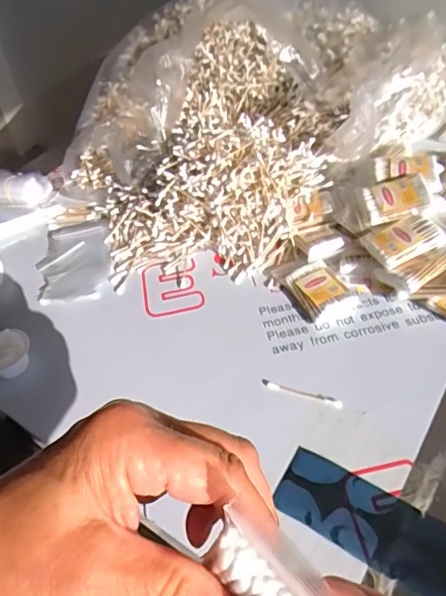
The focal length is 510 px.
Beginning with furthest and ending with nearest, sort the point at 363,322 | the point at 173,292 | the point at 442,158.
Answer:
the point at 442,158 > the point at 173,292 > the point at 363,322

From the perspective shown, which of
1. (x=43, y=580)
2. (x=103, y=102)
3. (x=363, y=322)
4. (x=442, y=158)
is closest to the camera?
(x=43, y=580)

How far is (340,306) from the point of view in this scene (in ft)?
1.815

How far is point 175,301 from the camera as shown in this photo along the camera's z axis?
23.72 inches

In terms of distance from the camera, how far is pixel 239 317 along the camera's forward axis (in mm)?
571

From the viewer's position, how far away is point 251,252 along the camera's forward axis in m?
0.622

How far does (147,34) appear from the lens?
0.880m

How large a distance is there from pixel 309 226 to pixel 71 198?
0.367 meters

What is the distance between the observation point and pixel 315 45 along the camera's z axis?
0.813 metres

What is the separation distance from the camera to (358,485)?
0.438 metres

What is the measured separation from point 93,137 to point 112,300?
276mm

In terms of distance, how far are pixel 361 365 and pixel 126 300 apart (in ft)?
0.919

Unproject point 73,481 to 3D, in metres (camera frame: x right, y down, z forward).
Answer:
(-0.050, 0.062, 0.172)

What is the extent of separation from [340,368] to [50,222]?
1.505 feet

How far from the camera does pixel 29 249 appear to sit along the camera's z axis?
72.7 cm

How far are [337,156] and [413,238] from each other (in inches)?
8.07

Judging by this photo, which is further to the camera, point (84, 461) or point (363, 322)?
point (363, 322)

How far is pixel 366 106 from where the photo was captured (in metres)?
0.619

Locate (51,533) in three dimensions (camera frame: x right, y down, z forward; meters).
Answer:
(-0.055, 0.076, 0.165)

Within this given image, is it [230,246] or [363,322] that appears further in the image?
[230,246]

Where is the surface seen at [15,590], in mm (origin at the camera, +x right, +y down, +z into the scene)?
(-67, 94, 166)

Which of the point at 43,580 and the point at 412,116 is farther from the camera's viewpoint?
the point at 412,116

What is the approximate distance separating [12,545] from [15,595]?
0.016m
